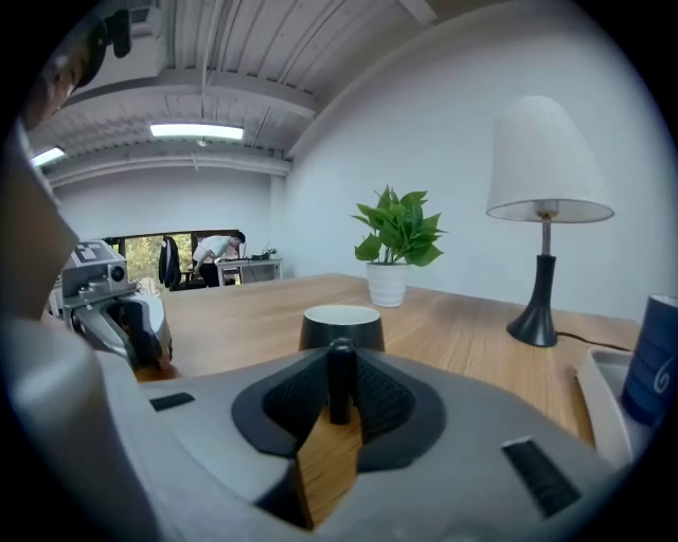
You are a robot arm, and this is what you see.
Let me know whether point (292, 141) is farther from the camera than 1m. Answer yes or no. yes
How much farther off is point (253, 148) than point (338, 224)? about 0.82m
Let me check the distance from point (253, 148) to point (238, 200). about 1.05m
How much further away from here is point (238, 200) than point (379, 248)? about 2.12m
